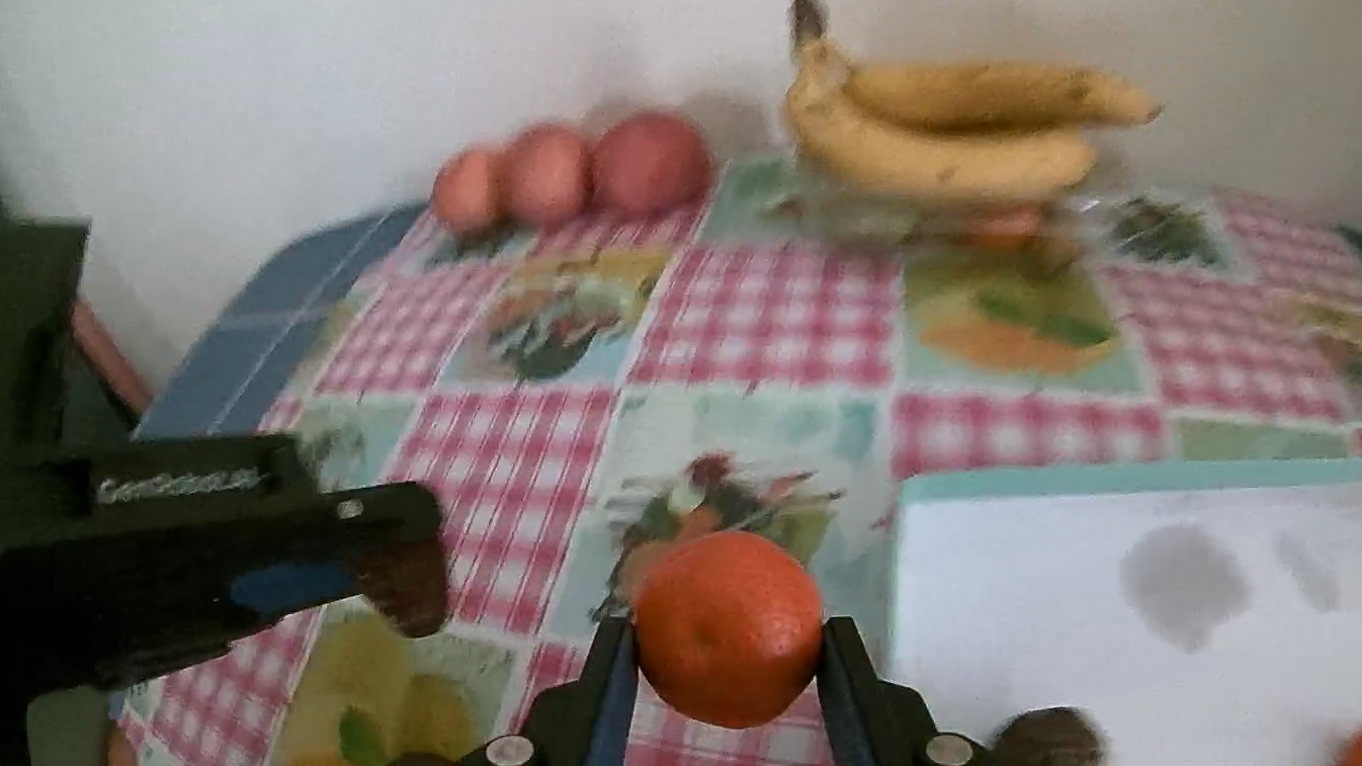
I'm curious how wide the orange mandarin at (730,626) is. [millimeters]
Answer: Around 35 mm.
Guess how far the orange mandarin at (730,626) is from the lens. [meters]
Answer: Around 0.107 m.
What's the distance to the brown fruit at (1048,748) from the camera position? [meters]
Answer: Around 0.137 m.
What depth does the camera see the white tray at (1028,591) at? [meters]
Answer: Around 0.194 m.
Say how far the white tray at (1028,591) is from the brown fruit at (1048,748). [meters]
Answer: Around 0.069 m.
